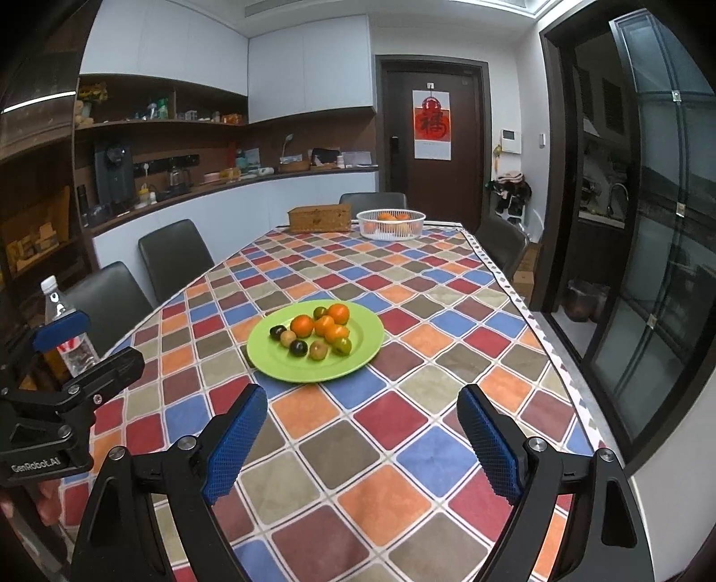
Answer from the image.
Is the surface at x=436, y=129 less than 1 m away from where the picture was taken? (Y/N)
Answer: N
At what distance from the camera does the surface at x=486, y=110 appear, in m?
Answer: 1.735 m
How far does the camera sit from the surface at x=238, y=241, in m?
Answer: 1.712 m
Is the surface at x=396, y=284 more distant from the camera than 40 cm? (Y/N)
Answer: Y
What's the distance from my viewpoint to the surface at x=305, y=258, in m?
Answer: 0.826 m
